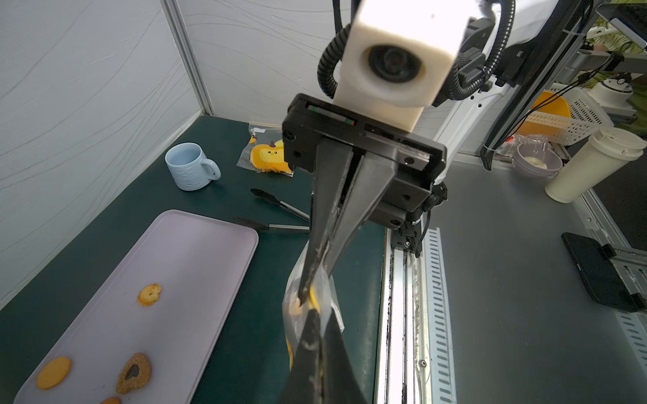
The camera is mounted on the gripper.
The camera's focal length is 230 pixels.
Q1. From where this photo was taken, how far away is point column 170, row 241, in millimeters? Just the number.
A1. 533

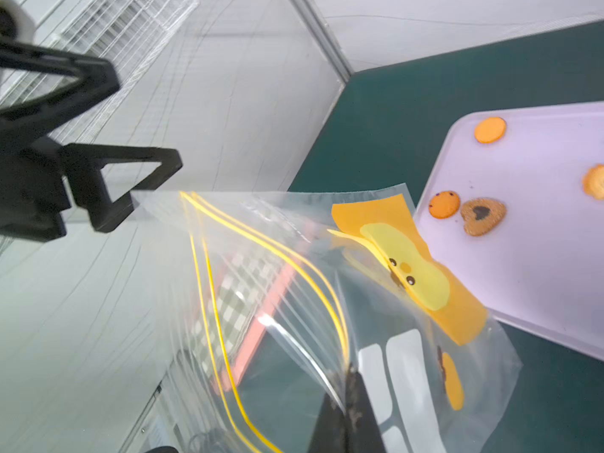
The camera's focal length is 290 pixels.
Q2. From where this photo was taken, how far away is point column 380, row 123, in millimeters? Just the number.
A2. 570

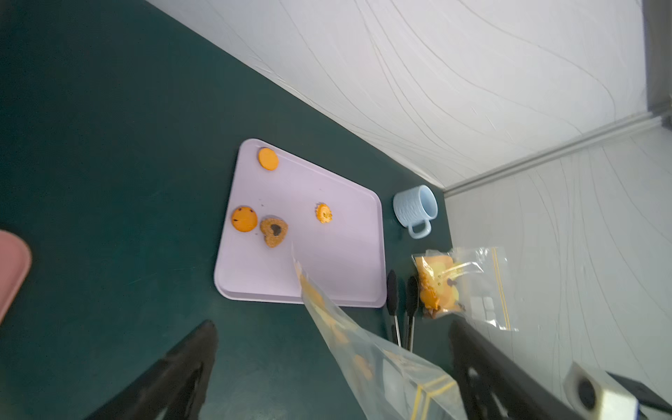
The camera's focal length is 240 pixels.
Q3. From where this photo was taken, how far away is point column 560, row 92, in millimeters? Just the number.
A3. 556

